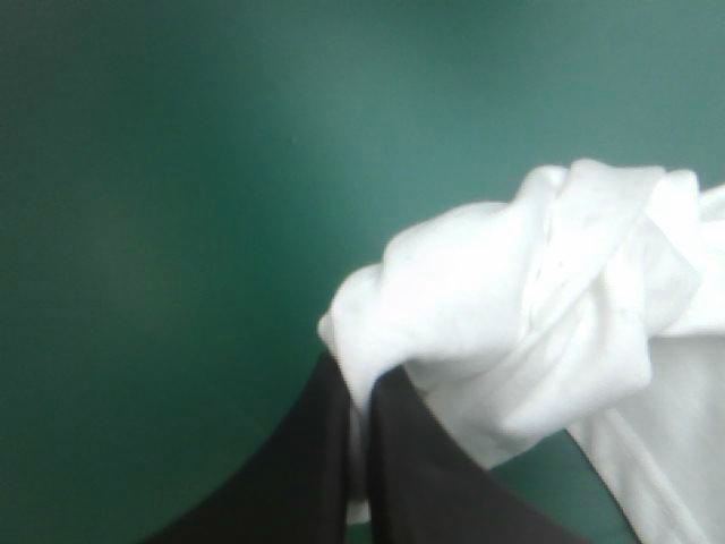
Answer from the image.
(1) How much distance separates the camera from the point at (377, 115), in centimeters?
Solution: The depth is 25.0 cm.
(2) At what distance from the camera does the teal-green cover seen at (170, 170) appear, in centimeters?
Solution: I'd estimate 26.4 cm.
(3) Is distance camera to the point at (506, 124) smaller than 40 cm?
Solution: Yep
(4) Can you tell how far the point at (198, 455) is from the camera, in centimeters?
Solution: Maybe 23.0 cm.
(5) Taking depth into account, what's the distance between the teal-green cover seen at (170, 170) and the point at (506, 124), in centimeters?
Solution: 15.4 cm
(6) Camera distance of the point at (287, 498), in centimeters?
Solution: Around 6.7 cm.
